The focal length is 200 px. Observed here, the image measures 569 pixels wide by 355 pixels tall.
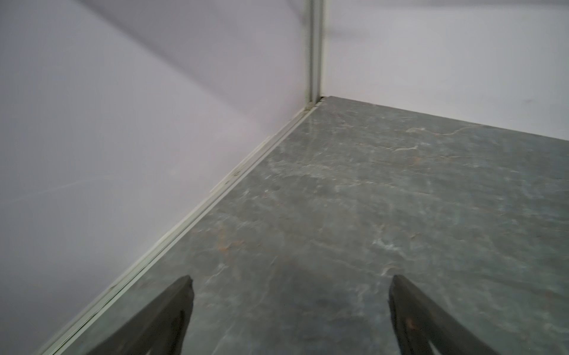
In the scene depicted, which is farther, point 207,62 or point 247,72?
point 247,72

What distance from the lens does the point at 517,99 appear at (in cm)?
34.2

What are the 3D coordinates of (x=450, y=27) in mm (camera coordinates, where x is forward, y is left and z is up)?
(345, -284, 240)

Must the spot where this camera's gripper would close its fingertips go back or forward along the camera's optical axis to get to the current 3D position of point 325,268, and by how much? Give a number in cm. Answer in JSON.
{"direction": "forward", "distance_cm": 11.1}

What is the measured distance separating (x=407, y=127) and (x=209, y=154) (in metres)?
0.36

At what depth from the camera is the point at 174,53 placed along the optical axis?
245mm

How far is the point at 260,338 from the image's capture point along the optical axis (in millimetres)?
171

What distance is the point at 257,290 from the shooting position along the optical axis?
19.8 cm

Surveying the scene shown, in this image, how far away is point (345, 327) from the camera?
6.77 inches

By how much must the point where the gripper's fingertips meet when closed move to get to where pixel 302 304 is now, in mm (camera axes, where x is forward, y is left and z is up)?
(91, -14, -63)

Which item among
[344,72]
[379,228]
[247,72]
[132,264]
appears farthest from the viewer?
[344,72]

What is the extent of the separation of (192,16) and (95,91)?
0.14 m

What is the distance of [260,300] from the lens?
0.19 metres

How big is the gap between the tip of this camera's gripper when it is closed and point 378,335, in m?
0.13

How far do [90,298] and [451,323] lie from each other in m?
0.33

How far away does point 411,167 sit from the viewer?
29.9 cm

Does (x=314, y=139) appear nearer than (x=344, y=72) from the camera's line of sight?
Yes

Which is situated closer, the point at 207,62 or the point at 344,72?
the point at 207,62

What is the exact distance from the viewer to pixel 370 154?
0.33 meters

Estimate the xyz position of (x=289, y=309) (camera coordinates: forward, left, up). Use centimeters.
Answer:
(18.5, -0.3, -11.6)

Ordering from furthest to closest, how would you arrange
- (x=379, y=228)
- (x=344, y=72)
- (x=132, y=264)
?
(x=344, y=72)
(x=132, y=264)
(x=379, y=228)

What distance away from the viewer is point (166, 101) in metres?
0.25

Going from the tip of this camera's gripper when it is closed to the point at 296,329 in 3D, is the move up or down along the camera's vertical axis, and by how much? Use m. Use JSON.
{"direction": "down", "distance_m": 0.075}

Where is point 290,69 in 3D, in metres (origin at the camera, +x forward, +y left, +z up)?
(0.441, -0.008, 0.220)

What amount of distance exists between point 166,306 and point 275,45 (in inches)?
16.55

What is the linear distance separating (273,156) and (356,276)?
0.21 m

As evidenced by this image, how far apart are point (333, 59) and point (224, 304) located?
49.7 cm
